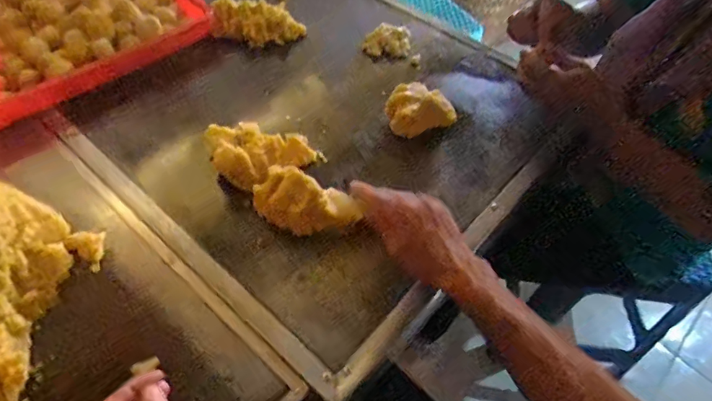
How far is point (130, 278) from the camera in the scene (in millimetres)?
488

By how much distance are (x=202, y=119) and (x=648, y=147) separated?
663 mm

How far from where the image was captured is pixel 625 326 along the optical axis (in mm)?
1126

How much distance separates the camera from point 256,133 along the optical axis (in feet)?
1.872

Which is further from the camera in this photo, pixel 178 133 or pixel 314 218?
pixel 178 133

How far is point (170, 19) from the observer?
70.1 centimetres

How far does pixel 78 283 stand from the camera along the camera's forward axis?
0.482 meters

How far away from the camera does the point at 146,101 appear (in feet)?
2.268

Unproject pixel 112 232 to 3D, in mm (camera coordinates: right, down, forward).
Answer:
(-279, 37, 515)

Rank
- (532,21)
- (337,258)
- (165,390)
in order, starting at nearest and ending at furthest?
(165,390)
(337,258)
(532,21)

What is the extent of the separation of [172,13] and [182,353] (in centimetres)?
52.5

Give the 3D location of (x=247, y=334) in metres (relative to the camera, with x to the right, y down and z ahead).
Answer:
(-0.110, 0.135, 0.455)

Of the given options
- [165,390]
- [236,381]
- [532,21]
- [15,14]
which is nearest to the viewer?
[165,390]

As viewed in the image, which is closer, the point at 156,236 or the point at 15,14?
the point at 156,236

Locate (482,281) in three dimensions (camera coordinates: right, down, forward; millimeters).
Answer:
(126, 81, 447)

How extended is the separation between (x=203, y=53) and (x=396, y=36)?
31.6 cm

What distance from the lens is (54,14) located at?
676 millimetres

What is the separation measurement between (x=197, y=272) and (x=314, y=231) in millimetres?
135

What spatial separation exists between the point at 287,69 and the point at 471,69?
1.054 ft

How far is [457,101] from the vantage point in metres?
0.739

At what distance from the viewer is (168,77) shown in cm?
70.7

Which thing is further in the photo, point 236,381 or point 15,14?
point 15,14

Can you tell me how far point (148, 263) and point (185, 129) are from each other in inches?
12.34
